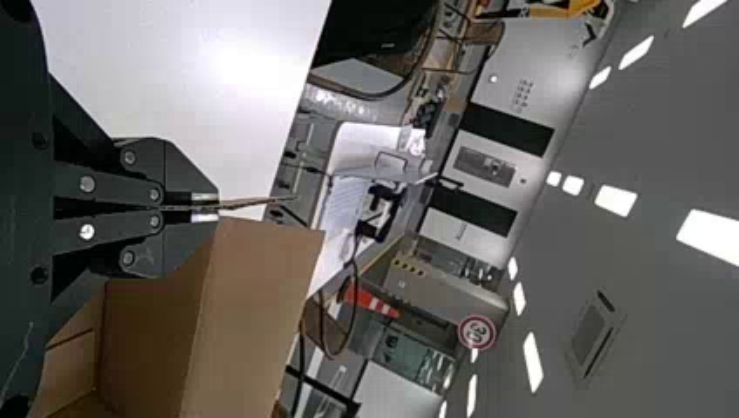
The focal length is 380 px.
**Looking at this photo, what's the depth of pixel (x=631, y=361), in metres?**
2.973 m

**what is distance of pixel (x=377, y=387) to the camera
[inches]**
449.7 in

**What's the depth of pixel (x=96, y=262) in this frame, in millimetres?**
131 mm

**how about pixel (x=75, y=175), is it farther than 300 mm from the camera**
nope

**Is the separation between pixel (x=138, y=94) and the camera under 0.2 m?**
nope

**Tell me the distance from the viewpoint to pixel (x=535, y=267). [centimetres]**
709.3 cm

